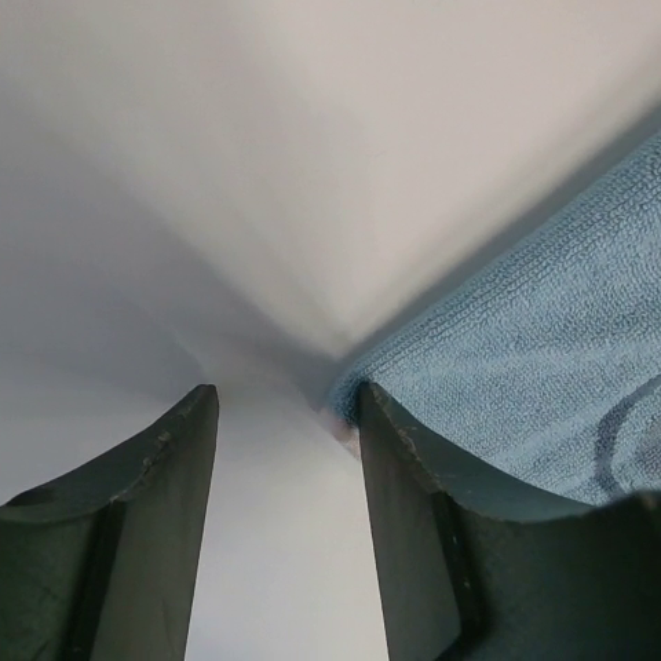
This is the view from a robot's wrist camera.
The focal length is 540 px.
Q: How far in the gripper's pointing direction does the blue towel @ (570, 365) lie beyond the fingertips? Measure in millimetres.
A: 6 millimetres.
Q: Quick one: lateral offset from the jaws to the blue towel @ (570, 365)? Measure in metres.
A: 0.081 metres to the right.
